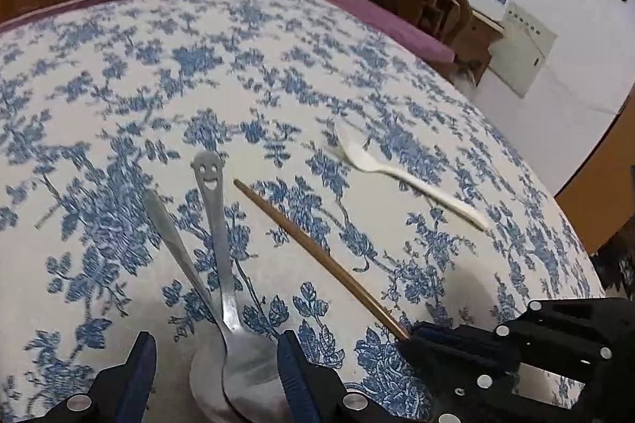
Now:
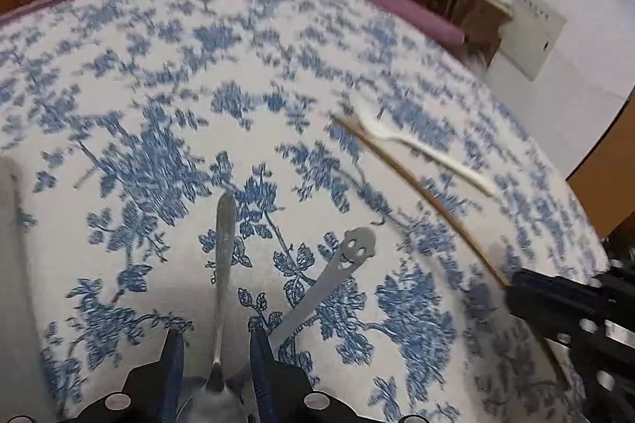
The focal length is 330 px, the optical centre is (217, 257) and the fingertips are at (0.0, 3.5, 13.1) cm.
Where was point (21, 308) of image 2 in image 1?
out of view
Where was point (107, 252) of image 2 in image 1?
[65, 303]
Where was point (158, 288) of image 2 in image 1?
[117, 345]
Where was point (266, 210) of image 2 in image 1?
[237, 258]
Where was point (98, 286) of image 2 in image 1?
[56, 340]
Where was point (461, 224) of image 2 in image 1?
[452, 264]
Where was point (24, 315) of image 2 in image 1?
out of view
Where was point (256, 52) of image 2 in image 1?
[237, 75]
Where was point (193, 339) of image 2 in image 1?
[153, 402]
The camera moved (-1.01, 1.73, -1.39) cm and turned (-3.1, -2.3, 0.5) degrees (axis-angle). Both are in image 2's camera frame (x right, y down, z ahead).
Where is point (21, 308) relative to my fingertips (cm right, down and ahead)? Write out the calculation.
Match in image 1: out of view, so can't triangulate
Depth by eye: about 13.8 cm
Right of the camera: about -9.5 cm
Down from the camera: about 2.5 cm
From the fingertips = (right, down, depth) - fingertips = (-9.5, 2.5, 13.8) - (0.0, 3.5, 13.1) = (-9.5, -1.0, 0.7) cm
If I closed now, would that point be between the fingertips? no
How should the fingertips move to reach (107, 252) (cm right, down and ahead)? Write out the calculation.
Match in image 1: (65, 303)
Lens distortion: too large to triangulate
Depth by eye: about 16.4 cm
Right of the camera: about -5.7 cm
Down from the camera: about -0.2 cm
From the fingertips = (right, down, depth) - fingertips = (-5.7, -0.2, 16.4) - (0.0, 3.5, 13.1) = (-5.7, -3.7, 3.3) cm
If I closed now, would that point be between the fingertips? no
